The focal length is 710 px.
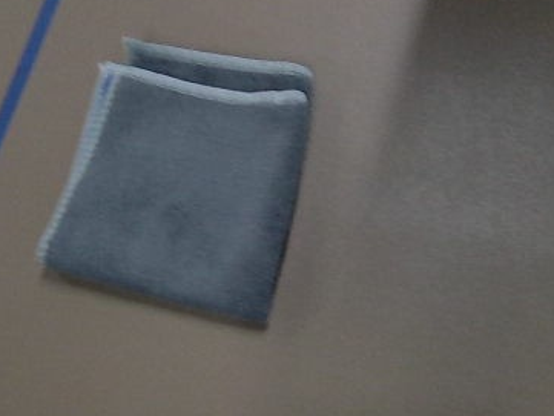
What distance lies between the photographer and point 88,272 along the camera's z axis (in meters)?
0.36

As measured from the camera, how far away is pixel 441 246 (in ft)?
1.12

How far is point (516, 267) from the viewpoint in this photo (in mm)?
332

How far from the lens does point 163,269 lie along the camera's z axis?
0.35 m

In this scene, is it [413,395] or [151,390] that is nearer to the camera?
[413,395]

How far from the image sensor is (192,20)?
408mm

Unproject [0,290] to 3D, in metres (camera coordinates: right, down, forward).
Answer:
(-0.147, 0.044, 0.373)

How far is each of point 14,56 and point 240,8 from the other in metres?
0.14

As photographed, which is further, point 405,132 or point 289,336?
point 405,132

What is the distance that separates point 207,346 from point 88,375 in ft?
0.21

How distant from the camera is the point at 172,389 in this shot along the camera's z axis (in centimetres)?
34.0

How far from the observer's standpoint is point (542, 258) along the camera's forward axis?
1.090ft

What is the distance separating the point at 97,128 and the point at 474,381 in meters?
0.23

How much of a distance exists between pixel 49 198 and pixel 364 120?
174 millimetres

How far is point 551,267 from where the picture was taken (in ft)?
1.08

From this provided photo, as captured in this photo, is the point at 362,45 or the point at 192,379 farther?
the point at 362,45

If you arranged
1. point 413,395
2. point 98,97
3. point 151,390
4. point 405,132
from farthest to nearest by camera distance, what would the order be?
point 98,97
point 405,132
point 151,390
point 413,395

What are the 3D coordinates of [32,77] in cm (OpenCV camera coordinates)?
(-14.0, -7.4, 41.4)

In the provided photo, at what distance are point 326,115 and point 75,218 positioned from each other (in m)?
0.14

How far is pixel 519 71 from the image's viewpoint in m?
0.36

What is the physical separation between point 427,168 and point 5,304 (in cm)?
22.9

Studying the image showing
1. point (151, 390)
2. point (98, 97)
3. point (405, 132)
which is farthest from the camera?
point (98, 97)

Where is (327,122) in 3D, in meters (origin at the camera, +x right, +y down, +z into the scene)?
(0.026, -0.044, 0.373)
